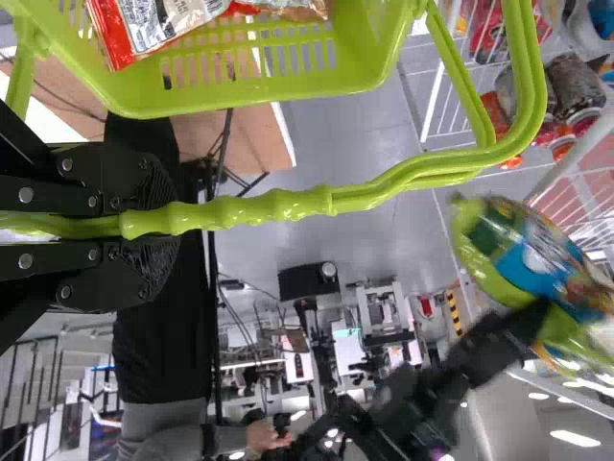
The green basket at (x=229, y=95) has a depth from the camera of 0.358 m.
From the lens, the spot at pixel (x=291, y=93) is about 0.358 m away.
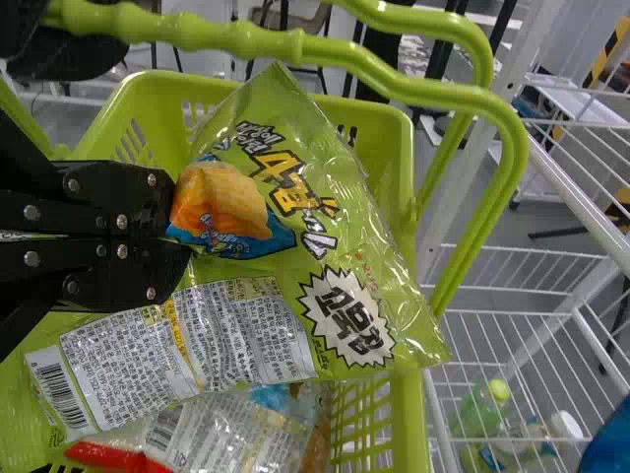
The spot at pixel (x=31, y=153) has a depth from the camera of 0.099 m.
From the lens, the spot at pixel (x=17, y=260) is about 0.092 m away.
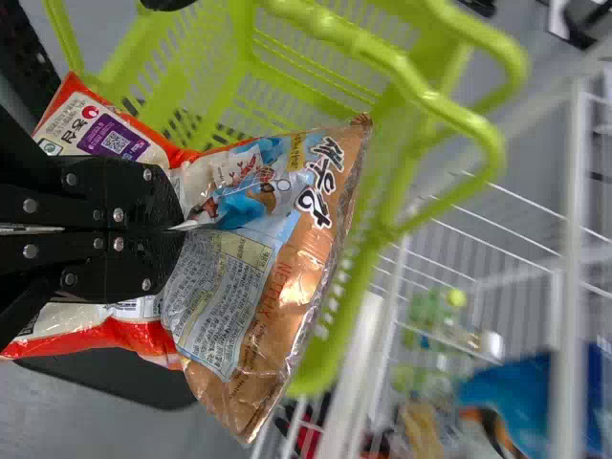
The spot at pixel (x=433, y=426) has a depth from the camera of 0.406 m.
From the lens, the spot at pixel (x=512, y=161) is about 1.582 m away.
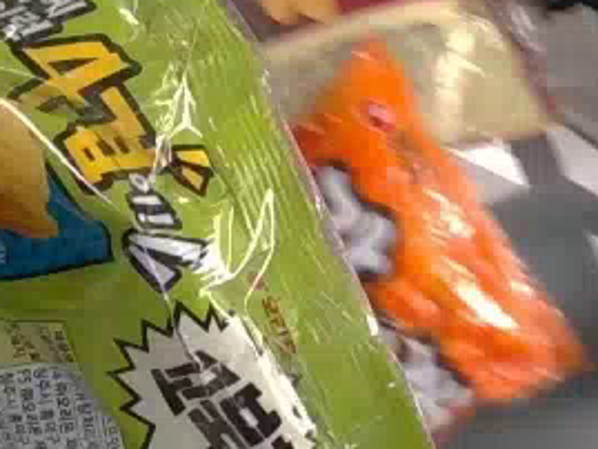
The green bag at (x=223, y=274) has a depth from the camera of 0.158 m.
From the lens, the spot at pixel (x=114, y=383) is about 0.165 m away.
